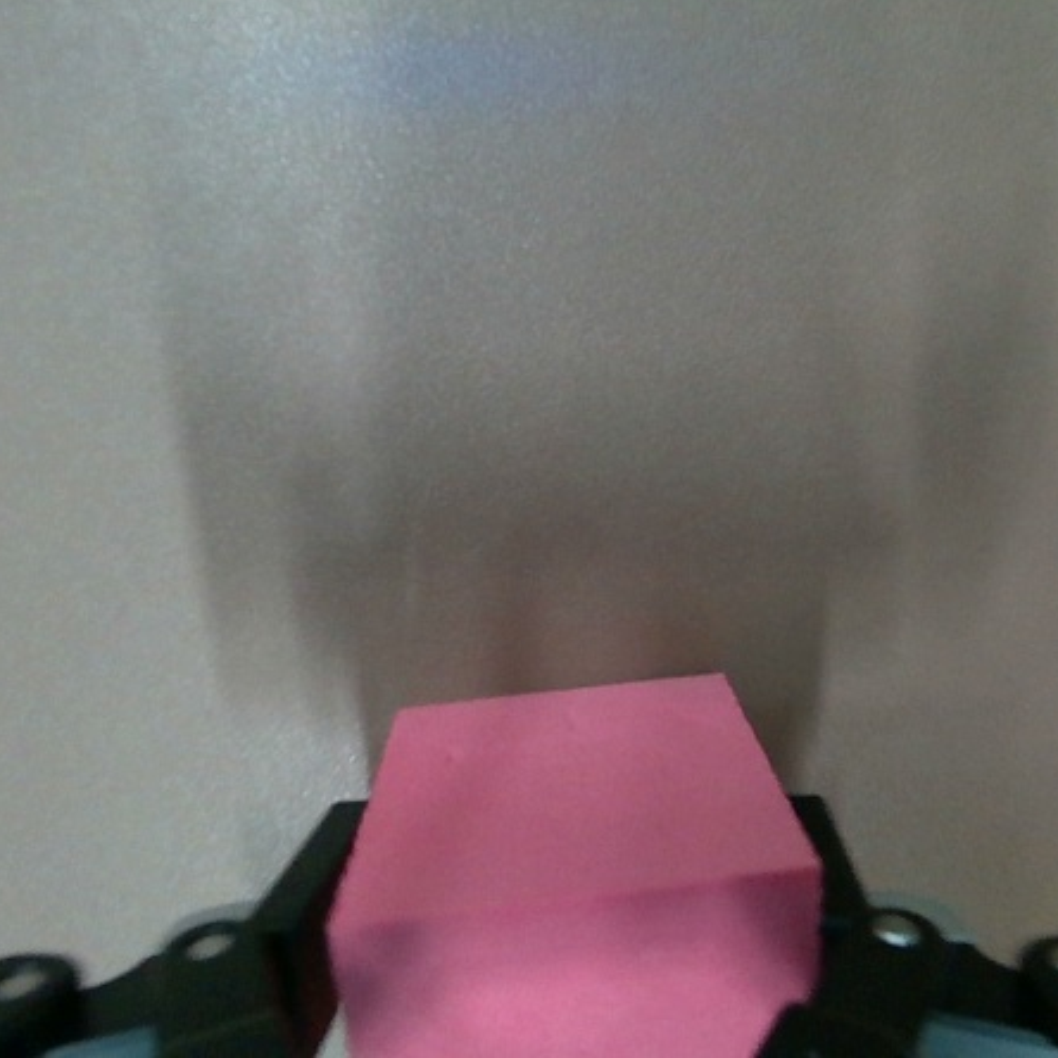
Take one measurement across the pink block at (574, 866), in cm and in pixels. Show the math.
Actual size ≈ 5.9 cm
Edges: (348, 866), (819, 866)
Size in the image = 819 - 348 = 471 px
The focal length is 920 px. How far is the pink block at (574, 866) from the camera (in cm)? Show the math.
Distance = focal length * actual size / size in the image = 920 * 5.9 / 471 = 11.5 cm
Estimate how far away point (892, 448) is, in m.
0.165
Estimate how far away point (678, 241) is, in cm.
15.4
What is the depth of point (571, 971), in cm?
11.1
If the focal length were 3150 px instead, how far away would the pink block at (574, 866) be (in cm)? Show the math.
Distance = focal length * actual size / size in the image = 3150 * 5.9 / 471 = 39.5 cm
